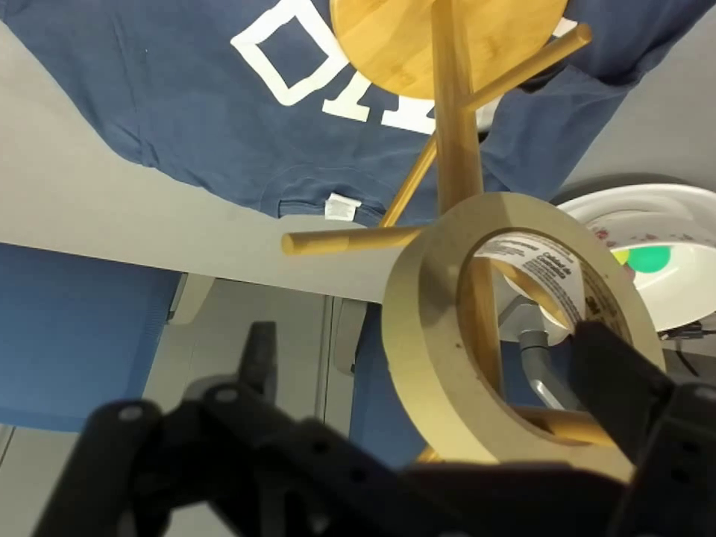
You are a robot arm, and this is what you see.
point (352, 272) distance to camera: 71.4 centimetres
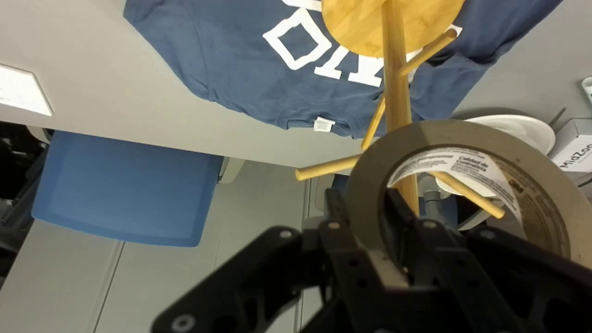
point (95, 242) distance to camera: 158.6 centimetres
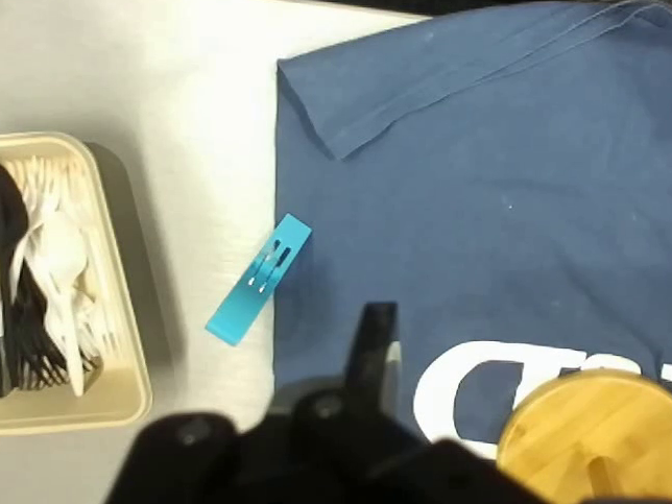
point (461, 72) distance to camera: 50.7 centimetres
